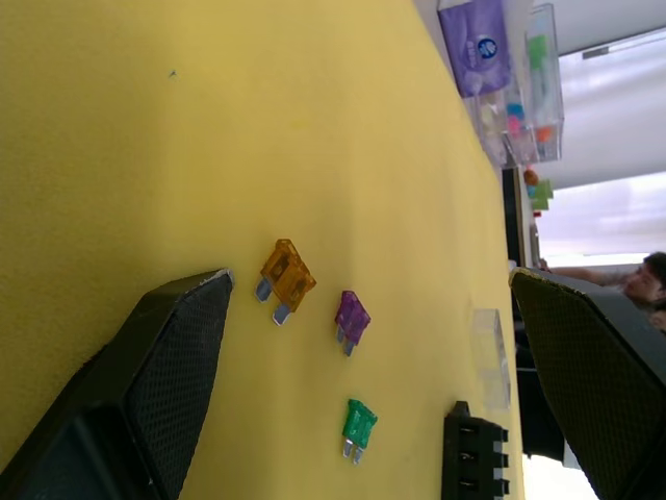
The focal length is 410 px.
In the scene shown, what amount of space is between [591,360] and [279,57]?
0.382ft

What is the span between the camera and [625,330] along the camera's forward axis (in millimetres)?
64

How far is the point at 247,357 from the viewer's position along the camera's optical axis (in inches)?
3.99

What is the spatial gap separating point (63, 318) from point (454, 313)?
0.901 ft

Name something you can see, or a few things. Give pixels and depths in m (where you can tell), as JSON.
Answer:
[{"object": "orange fuse", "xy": [284, 278], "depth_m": 0.116}, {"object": "green fuse", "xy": [359, 426], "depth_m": 0.146}, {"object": "purple fuse", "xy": [353, 318], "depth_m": 0.149}, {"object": "small clear cover", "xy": [488, 355]}]

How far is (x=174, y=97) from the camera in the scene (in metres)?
0.091

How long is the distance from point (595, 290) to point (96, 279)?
9.0 centimetres

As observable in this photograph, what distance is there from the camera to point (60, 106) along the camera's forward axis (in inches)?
2.70

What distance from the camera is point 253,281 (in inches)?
4.20

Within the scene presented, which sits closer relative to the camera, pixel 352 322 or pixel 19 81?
pixel 19 81

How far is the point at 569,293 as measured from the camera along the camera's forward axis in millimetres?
76

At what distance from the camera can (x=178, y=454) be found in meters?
0.068

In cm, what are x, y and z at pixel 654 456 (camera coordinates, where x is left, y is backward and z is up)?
(-4.6, -5.7, -3.0)

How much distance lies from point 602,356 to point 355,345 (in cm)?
9.4

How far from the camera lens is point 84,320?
68mm

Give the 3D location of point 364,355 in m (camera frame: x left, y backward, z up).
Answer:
(-0.013, -0.160, -0.042)

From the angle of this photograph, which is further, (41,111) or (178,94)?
(178,94)
